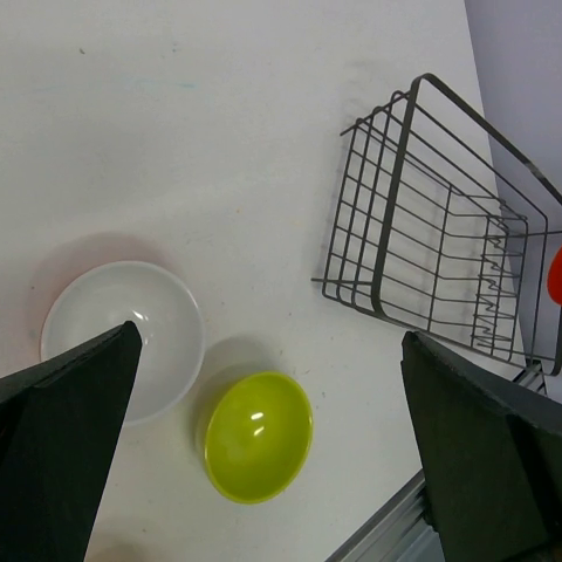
Q1. Relative to the gripper, is the white bowl at column 121, row 292 on the left?
A1. yes

Q2. Is the target, the green bowl at column 259, row 430, left or right of where the fingers are?
A2. left

Q3. If the hand keeps moving straight where it points, how far until the fingertips are level with the white bowl at column 121, row 292? A rough figure will do.
A3. 147 mm

